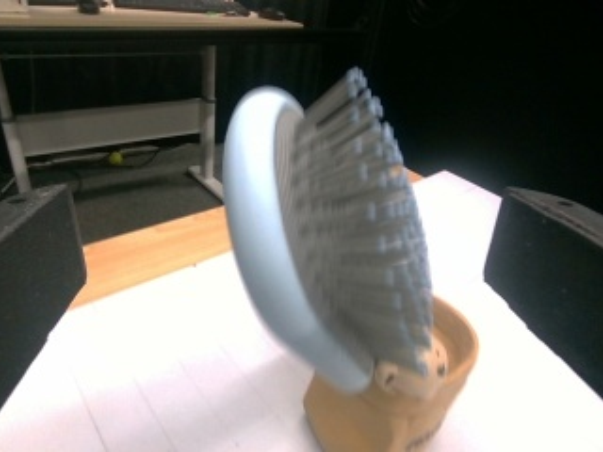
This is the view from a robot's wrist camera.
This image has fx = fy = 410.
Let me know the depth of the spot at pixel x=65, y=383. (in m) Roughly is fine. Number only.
0.24
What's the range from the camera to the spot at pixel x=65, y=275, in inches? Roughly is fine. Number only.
3
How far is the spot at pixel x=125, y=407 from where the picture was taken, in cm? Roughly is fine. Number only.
24
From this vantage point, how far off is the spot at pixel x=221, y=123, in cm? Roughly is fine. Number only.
221
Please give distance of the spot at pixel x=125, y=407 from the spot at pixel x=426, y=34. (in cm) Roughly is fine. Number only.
143
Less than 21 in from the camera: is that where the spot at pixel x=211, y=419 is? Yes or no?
Yes.
